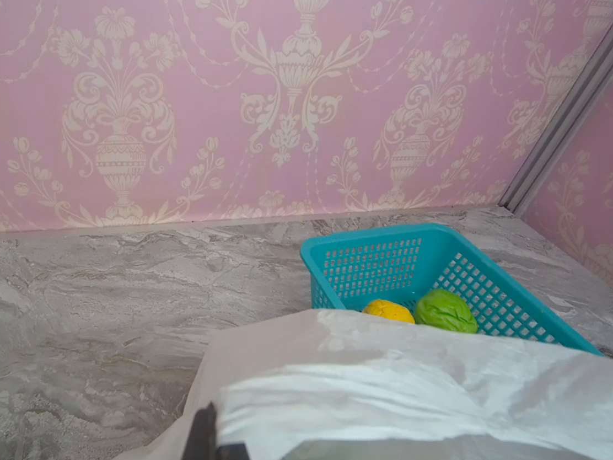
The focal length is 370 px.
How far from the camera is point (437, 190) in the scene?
0.899 metres

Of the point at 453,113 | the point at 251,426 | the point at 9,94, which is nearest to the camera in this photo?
the point at 251,426

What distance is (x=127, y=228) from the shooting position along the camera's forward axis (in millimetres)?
592

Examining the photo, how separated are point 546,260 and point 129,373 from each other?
774 mm

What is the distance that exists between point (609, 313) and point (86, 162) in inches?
34.74

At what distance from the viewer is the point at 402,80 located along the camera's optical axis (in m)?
0.690

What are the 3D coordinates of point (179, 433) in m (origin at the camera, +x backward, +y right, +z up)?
(-0.102, -0.036, -0.054)

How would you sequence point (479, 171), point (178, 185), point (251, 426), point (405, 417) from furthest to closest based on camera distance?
point (479, 171) → point (178, 185) → point (405, 417) → point (251, 426)

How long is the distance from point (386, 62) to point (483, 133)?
299mm

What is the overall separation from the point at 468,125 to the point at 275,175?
39.5 cm

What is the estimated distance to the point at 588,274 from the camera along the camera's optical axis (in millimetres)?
829

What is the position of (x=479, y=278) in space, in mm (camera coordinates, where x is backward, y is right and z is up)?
(-584, 225, -61)

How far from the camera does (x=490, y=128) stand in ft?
2.785

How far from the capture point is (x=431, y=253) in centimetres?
63.1

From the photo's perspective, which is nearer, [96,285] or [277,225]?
[96,285]

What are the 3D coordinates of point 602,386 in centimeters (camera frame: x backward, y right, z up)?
(-16.1, 9.9, -5.1)

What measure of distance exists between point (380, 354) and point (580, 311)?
72.7 centimetres

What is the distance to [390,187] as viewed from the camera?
0.834 metres

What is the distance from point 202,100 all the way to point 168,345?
0.343 metres

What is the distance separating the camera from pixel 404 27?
63.2cm

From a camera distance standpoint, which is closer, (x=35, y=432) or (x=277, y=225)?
(x=35, y=432)

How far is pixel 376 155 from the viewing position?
769 mm

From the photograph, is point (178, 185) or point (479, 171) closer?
point (178, 185)
